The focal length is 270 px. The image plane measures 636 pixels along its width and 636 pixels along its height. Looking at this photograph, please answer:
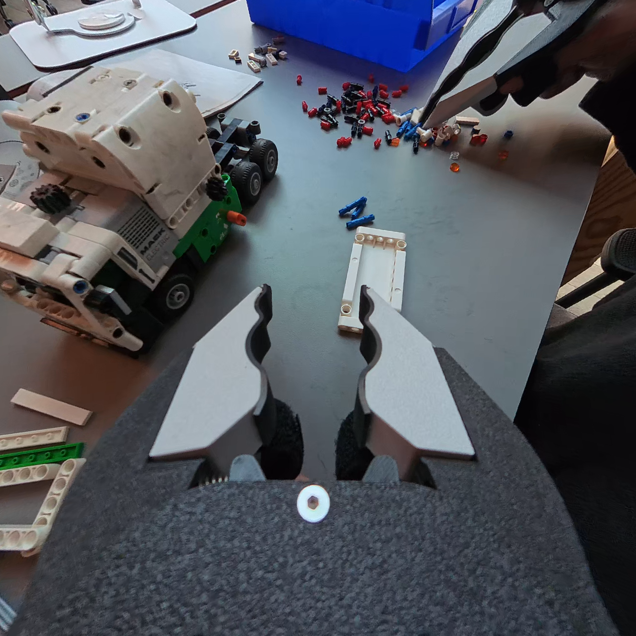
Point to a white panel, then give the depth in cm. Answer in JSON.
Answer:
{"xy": [377, 272], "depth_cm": 19.9}

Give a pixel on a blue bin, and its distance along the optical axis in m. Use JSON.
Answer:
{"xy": [361, 24], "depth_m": 0.322}

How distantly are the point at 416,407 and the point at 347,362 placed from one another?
0.098 m

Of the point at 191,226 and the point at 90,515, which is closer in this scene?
the point at 90,515

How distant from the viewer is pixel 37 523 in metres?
0.126

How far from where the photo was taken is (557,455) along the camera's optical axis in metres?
0.150

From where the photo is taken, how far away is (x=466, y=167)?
0.837ft

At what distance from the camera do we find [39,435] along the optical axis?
0.148 m

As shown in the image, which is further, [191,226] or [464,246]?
[464,246]

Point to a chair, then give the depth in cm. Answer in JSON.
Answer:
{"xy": [619, 254], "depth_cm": 27.8}

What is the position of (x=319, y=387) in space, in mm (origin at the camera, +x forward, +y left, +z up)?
(163, -1, -43)

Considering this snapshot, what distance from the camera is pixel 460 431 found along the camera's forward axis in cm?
6.7

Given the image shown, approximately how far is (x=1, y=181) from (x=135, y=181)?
0.742ft

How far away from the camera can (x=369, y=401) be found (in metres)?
0.074

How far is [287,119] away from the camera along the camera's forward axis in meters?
0.290

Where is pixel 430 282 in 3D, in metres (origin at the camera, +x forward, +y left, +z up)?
(0.197, -0.083, 0.026)

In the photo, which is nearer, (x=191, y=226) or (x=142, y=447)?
(x=142, y=447)

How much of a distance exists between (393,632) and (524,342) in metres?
0.189

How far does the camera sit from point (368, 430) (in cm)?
7.2

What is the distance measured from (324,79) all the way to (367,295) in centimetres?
35.0

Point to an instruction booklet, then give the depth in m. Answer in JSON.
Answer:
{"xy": [192, 79], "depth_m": 0.325}
